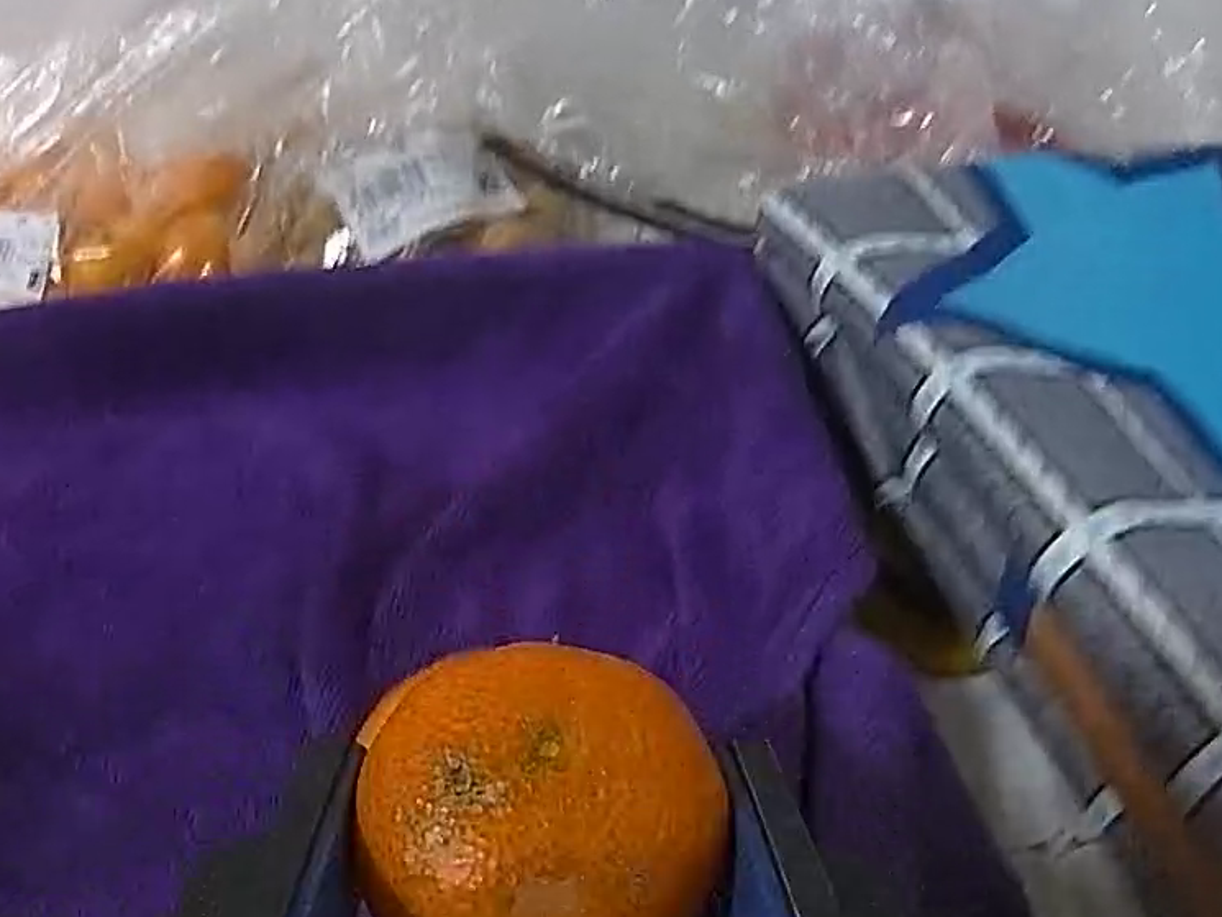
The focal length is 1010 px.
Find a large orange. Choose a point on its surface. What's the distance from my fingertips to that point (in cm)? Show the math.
Where the fingertips would meet: pixel (551, 787), depth ~ 12.9 cm
Large orange: pixel (543, 809), depth ~ 9.7 cm
Ahead = object depth - fingertip depth = 9.7 - 12.9 = -3.2 cm
Right of the fingertips ~ -0.1 cm
Down from the fingertips ~ -0.7 cm
Distance = sqrt(ahead**2 + right**2 + down**2) = sqrt((-3.2)**2 + (-0.1)**2 + (-0.7)**2) = 3.3 cm
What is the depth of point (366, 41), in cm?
32.6
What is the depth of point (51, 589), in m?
0.225
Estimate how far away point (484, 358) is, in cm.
25.2
